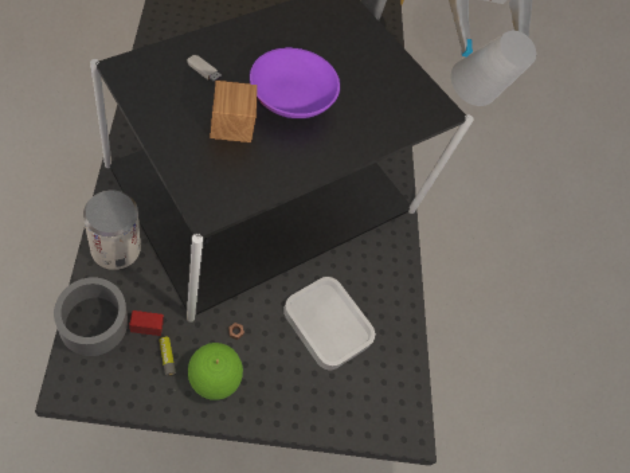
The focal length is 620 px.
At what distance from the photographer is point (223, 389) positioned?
0.800 m

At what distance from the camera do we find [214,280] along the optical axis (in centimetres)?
91.7

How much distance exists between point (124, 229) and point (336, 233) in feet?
1.120

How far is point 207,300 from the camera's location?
900 millimetres

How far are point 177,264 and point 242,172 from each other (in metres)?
0.242

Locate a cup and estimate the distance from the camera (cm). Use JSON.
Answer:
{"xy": [492, 67], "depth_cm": 92.8}

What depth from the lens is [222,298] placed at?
0.906m

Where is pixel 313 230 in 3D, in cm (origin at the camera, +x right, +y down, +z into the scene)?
(-0.3, -1.0, 99.3)

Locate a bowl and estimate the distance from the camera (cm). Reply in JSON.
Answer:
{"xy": [294, 82], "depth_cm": 82.3}

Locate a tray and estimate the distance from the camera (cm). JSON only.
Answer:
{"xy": [328, 323], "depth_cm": 92.8}

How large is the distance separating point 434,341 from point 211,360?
934 mm

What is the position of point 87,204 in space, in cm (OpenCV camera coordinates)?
(-30.9, -4.1, 82.0)

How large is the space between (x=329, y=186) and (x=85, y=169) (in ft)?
2.979

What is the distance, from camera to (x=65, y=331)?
0.795 metres

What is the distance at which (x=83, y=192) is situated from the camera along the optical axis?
5.328 ft

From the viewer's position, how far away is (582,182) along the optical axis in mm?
1983

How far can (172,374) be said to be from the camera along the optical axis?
0.842m
